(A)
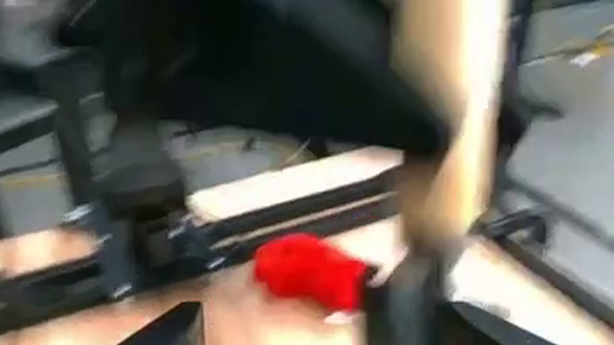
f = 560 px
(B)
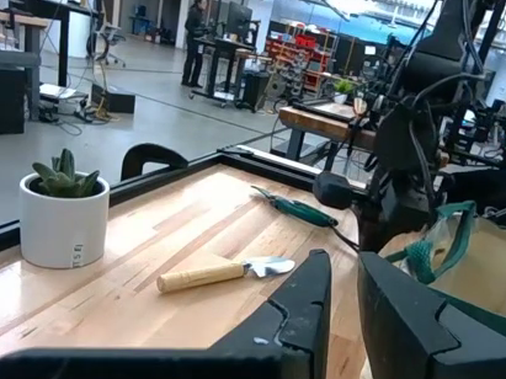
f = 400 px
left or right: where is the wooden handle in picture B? left
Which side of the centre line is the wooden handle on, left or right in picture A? right
